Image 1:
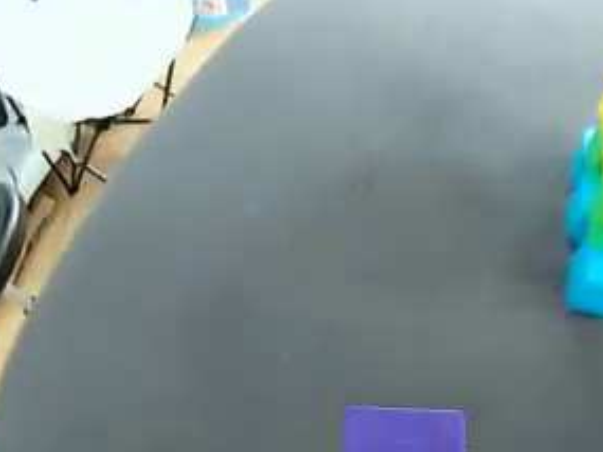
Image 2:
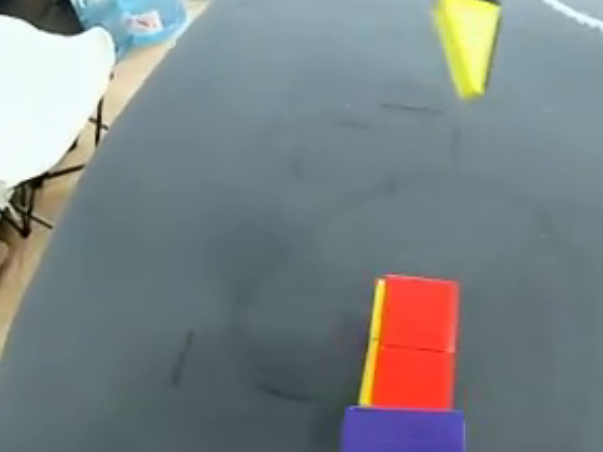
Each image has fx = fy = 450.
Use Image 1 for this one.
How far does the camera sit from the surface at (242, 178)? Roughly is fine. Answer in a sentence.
The z-distance from the camera to the surface at (242, 178) is 30 cm.
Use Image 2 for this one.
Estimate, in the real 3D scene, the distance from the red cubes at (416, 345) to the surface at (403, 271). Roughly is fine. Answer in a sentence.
Taking depth into account, the red cubes at (416, 345) and the surface at (403, 271) are 15 cm apart.
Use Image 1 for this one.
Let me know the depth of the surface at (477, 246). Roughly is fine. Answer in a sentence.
From the look of it, the surface at (477, 246) is 24 cm from the camera.
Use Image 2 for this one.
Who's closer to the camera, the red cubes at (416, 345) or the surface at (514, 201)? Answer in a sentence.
The red cubes at (416, 345) and the surface at (514, 201) differ in depth, and the closer of them is the red cubes at (416, 345).
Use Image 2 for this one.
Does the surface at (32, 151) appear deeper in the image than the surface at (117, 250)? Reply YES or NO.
YES
